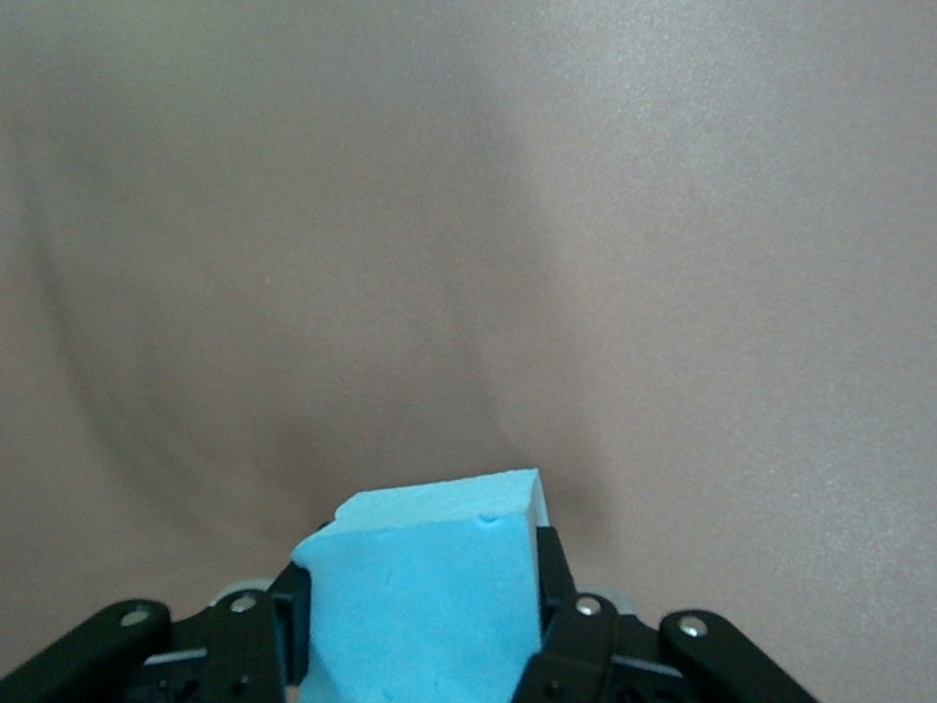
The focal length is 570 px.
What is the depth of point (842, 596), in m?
0.16
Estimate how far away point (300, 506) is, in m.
0.20
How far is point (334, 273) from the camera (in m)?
0.20
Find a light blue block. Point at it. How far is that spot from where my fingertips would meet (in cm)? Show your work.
Where the fingertips would meet: pixel (437, 572), depth ~ 16.4 cm
Light blue block: pixel (425, 570), depth ~ 11.6 cm
Forward = object depth - fingertip depth = 11.6 - 16.4 = -4.8 cm
Right of the fingertips ~ 0.1 cm
Down from the fingertips ~ -1.9 cm
Straight-line distance = sqrt(forward**2 + right**2 + down**2) = sqrt((-4.8)**2 + 0.1**2 + (-1.9)**2) = 5.2 cm
